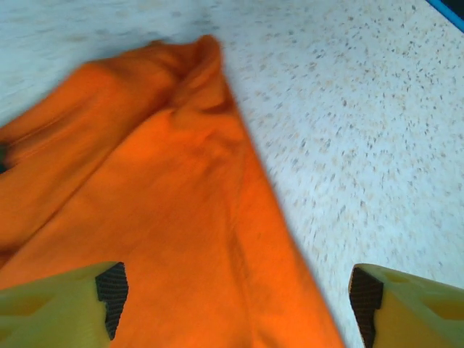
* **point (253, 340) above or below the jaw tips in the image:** below
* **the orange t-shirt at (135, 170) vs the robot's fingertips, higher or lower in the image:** higher
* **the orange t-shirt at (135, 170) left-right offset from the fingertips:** left by 2 inches
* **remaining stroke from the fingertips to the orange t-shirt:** 3 inches
